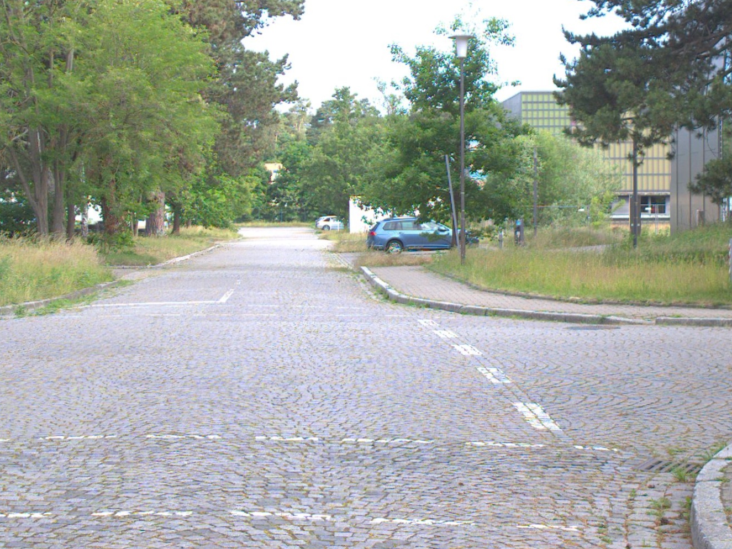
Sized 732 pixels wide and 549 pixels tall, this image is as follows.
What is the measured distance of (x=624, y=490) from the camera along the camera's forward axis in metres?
10.9

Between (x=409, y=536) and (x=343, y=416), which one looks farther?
(x=343, y=416)

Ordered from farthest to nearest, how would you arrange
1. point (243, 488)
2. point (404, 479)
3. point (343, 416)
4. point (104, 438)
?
point (343, 416) → point (104, 438) → point (404, 479) → point (243, 488)

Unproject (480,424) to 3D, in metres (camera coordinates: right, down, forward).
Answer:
(0.82, 1.07, 13.65)

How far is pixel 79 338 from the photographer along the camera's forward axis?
888 inches

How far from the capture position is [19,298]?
29579mm

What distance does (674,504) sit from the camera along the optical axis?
10.6 meters

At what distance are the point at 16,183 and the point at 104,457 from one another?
52.1 metres

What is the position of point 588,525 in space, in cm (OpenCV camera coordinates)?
(113, 127, 971)

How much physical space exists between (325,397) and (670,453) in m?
3.48

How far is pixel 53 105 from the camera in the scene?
5666 centimetres

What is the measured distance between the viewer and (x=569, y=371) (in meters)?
17.8

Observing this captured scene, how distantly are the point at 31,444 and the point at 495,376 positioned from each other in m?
5.94

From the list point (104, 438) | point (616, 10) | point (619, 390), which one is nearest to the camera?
point (104, 438)

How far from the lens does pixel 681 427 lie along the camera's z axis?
14.0 meters

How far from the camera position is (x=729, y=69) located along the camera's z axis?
43.1m

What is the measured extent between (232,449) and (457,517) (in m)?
2.52

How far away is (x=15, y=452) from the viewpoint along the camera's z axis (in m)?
11.9

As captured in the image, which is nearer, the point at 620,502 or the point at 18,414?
the point at 620,502

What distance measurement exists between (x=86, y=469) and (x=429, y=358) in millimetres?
8070

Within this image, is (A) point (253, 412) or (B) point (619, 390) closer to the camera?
(A) point (253, 412)

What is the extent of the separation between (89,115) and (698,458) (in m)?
45.7

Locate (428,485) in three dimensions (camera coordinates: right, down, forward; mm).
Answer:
(356, 1195, 10810)
